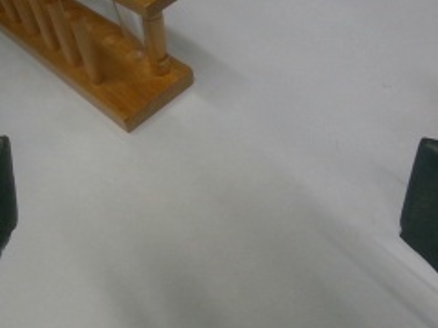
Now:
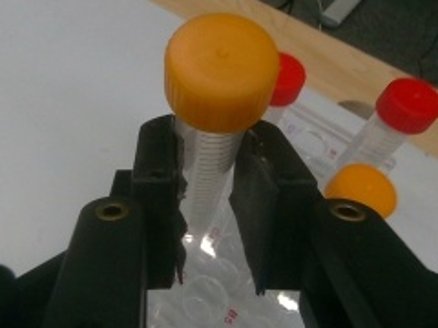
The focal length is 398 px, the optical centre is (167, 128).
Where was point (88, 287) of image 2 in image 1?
on the gripper
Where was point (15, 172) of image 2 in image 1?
[302, 95]
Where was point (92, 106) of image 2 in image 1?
[363, 51]
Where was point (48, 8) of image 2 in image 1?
out of view
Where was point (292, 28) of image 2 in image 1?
out of view
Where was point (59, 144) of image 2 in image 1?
[338, 78]
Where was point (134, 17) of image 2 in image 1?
out of view
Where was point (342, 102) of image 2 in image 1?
out of view
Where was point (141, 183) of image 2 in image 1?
on the gripper
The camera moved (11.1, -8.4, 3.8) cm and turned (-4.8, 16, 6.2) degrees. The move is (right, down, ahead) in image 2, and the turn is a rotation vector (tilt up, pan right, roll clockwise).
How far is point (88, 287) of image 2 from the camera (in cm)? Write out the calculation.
In image 1: it moves with the camera, so can't triangulate
Estimated depth ≈ 5.3 cm
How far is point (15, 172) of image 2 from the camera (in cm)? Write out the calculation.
In image 1: (302, 95)
Lens distortion: small
Without the rotation = (302, 95) rotated by (4.8, -16, -6.2) degrees = (181, 56)
Shift in x = 181 − 15 = 166 px
Pixels from centre = 181 − 167 = 14 px
Depth = (focal length × move right − pixels from centre × move ahead) / shift = (398 × 11.1 − 14 × 3.8) / 166 = (4417.8 − 53.2) / 166 = 4364.6 / 166 = 26.3 cm
